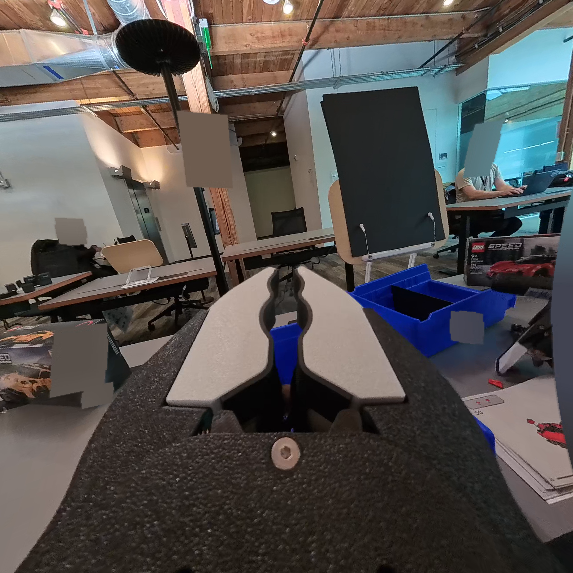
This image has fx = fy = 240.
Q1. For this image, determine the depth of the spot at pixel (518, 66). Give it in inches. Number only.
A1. 163.5

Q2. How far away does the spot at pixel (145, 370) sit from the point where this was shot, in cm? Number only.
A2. 7.2

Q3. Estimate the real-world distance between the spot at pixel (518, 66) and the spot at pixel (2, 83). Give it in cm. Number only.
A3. 728.5

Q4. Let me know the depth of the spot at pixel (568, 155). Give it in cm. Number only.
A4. 332.1

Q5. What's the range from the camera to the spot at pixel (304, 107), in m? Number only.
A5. 4.490

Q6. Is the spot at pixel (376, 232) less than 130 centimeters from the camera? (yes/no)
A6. yes

